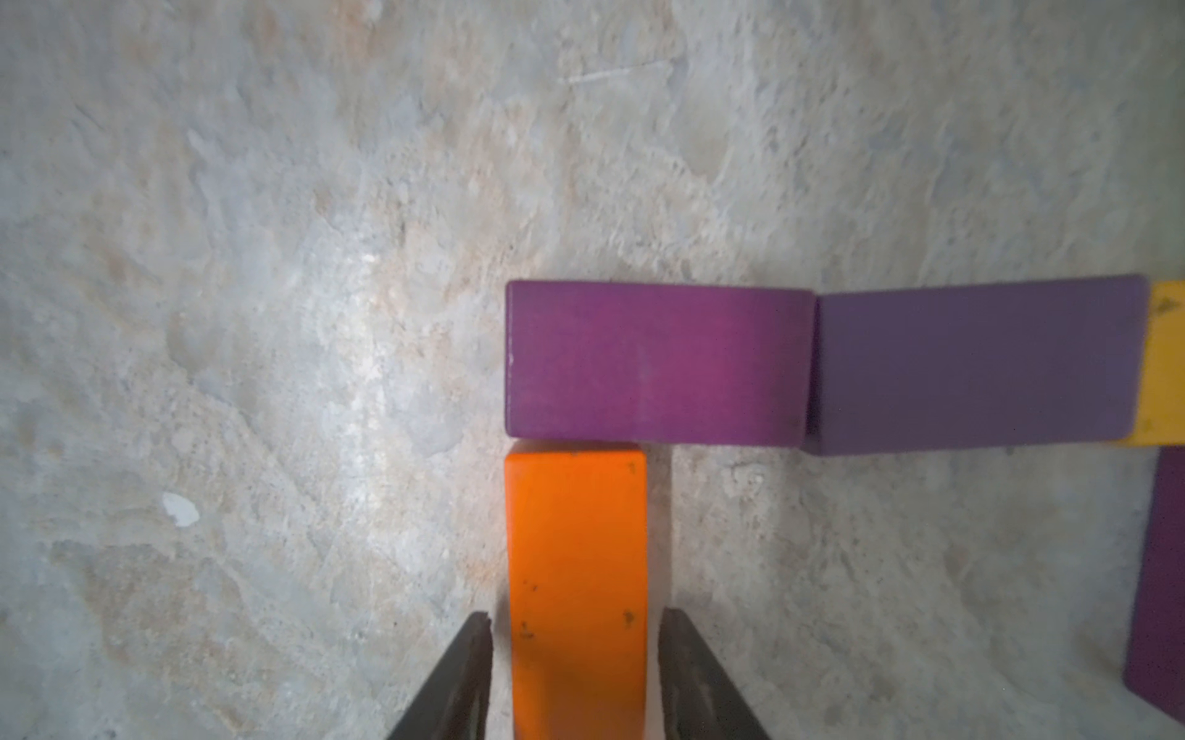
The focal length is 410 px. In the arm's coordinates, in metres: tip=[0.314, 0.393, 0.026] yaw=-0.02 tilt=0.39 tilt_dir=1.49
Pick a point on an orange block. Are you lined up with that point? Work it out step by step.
Orange block: at (576, 575)
Spot straight below the gripper: (577, 629)
Error right in the picture ≈ -0.001 m
Error up in the picture ≈ 0.018 m
Picture right, in the arm's axes = (cos(yaw), sin(yaw)) = (cos(-0.02), sin(-0.02)) = (1.000, -0.020)
Picture up, in the arm's axes = (-sin(yaw), cos(yaw)) = (0.020, 1.000)
Move = error right * picture right + error up * picture up = -0.001 * (1.000, -0.020) + 0.018 * (0.020, 1.000) = (-0.001, 0.018) m
Goal = tip + move = (0.314, 0.393) + (-0.001, 0.018) = (0.313, 0.411) m
Length of the move = sqrt((-0.001)^2 + 0.018^2) = 0.018 m
Lined up (within 0.02 m)? 0.018 < 0.02, so yes
